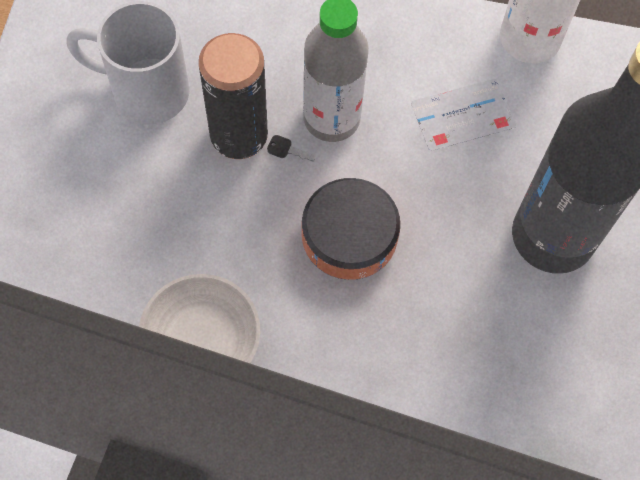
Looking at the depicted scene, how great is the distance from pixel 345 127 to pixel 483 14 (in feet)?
0.638

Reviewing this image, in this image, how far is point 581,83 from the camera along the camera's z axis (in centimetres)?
102.7

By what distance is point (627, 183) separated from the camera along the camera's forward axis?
783 millimetres

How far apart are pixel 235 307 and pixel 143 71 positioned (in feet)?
0.701

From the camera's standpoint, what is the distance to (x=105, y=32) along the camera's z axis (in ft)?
3.085

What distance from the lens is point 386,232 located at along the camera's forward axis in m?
0.928

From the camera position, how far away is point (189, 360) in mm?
391

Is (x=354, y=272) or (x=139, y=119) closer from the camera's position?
(x=354, y=272)

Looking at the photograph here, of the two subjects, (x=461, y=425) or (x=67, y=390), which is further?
(x=461, y=425)

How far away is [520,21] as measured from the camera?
985mm

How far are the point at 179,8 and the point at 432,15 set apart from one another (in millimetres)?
244

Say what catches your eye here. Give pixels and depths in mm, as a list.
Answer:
- bottle (334, 72): 886 mm
- can (350, 228): 929 mm

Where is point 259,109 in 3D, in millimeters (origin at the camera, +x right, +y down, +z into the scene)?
(-51, -110, 921)

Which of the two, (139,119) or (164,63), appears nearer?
(164,63)

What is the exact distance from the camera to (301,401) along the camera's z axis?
0.387 meters

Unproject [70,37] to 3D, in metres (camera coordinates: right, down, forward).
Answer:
(-0.218, -0.177, 0.951)

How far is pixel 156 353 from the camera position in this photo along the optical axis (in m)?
0.393

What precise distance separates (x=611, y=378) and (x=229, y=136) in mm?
386
